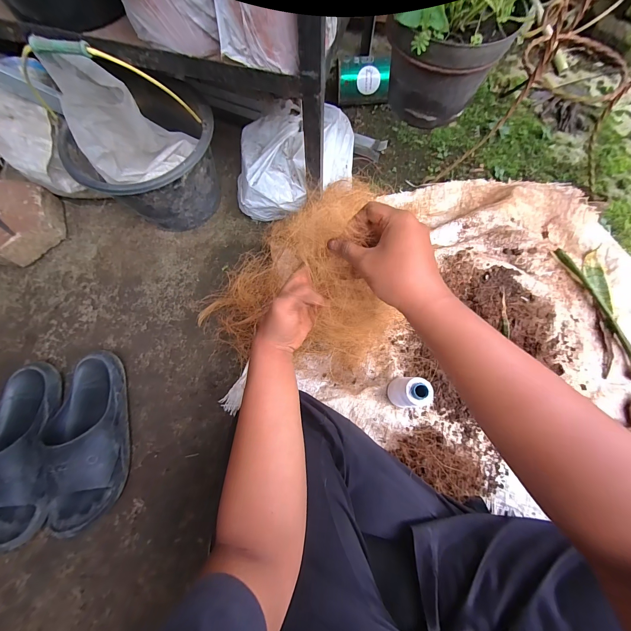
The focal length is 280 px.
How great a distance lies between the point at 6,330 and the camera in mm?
626

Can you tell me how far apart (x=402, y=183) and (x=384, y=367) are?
18.50 inches

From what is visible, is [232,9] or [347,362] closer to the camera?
[232,9]

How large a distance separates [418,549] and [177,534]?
0.407m

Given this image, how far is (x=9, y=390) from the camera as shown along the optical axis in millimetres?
534

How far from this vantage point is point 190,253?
67.4 cm

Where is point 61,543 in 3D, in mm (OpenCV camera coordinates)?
(-451, 406, 501)

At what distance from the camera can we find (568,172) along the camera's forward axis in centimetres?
70.9

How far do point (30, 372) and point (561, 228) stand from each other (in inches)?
46.23

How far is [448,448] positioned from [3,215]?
3.436 ft

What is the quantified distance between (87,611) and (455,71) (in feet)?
3.312

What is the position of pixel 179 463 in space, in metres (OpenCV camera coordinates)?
(-0.258, 0.279, 0.533)

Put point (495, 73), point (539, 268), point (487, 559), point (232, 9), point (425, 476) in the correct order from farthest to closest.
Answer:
point (495, 73) > point (539, 268) > point (425, 476) > point (487, 559) > point (232, 9)

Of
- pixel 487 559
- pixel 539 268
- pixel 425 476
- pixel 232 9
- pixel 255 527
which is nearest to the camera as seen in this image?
pixel 255 527

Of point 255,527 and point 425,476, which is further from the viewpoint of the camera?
point 425,476

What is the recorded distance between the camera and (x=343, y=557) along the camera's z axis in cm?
34.8

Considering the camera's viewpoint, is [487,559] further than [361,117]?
No

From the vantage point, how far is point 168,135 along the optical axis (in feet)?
1.985

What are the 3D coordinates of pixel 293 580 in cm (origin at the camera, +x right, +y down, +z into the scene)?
(-2.5, 29.4, 31.2)

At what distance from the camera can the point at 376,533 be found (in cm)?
38.6

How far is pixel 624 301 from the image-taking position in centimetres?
60.1

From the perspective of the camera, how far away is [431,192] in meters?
0.690

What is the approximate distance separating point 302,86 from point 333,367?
1.506 ft
